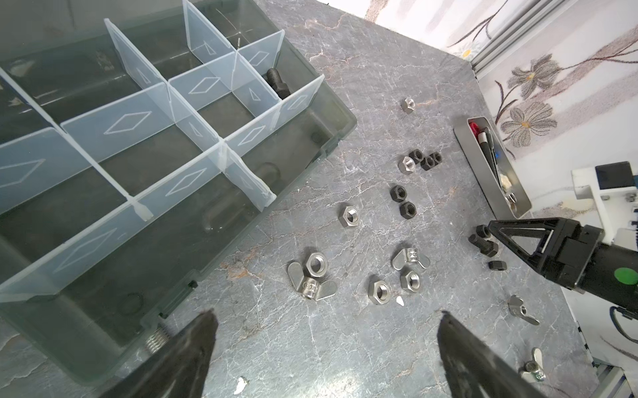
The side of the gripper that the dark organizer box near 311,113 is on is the left.
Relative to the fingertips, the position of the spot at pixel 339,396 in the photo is lower.
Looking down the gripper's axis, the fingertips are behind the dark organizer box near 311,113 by 10.2 inches.
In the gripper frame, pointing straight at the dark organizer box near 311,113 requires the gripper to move up.
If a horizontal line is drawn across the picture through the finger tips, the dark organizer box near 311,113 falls above it.
